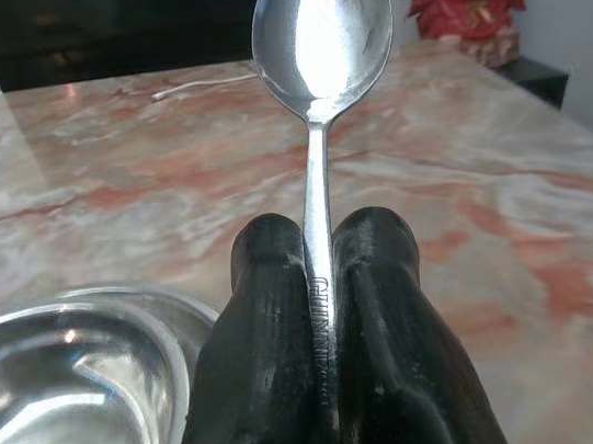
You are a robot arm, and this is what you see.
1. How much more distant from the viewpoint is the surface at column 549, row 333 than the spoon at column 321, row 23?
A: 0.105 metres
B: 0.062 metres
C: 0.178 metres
A
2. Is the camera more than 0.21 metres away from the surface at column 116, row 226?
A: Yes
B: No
A
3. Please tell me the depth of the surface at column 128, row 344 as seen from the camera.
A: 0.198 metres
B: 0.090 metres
A
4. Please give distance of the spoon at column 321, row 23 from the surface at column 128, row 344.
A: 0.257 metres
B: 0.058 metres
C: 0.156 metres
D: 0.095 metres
C
